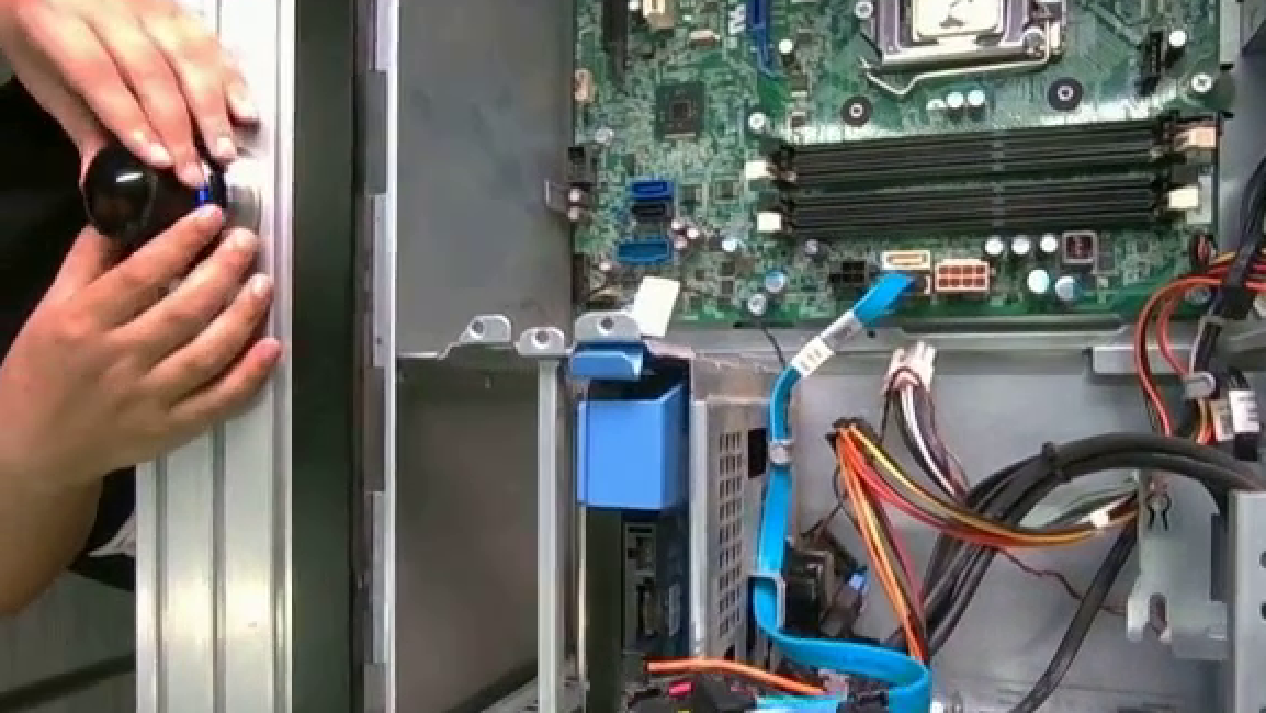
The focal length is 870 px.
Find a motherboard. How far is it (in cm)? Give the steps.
Position in the image: (854, 73)
Endpoints: (573, 95), (1221, 95)
Size in the image = 1221 - 573 = 648 px
True size ~ 25.0 cm
Depth = focal length * true size / size in the image = 870 * 25.0 / 648 = 33.6 cm
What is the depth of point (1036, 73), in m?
0.323
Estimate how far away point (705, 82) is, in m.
0.362
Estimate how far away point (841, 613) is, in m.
0.335
